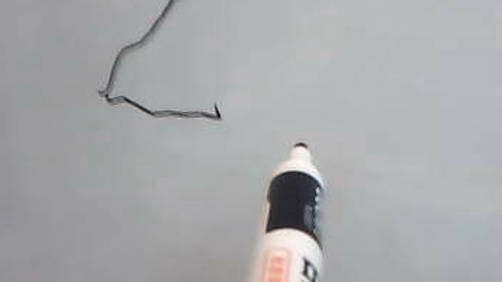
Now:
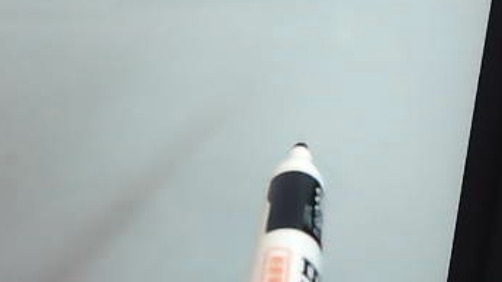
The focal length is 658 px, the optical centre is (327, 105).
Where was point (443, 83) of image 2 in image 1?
out of view
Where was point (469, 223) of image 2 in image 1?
out of view
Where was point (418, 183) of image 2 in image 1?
out of view
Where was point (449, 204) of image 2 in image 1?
out of view
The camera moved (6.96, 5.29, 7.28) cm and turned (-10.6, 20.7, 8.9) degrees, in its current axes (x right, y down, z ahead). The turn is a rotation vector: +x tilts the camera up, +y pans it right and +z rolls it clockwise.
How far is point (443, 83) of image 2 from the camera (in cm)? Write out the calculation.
Same point in image 1: out of view, so can't triangulate
Depth by eye ≈ 31.0 cm
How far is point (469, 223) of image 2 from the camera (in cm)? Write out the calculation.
Same point in image 1: out of view, so can't triangulate
Depth by eye ≈ 33.9 cm
